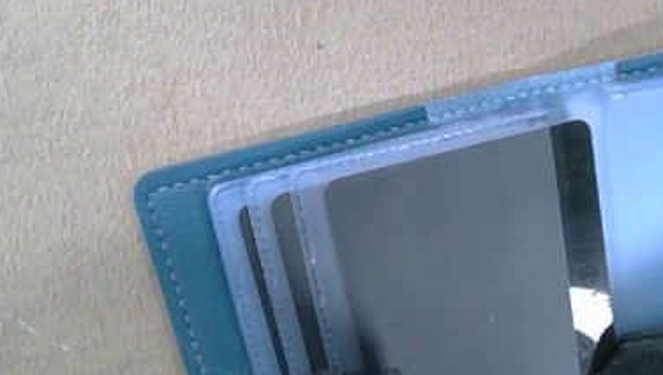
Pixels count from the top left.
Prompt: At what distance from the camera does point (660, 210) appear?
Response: around 15.8cm

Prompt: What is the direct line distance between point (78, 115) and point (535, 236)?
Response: around 9.0cm

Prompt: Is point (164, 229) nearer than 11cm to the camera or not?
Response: no

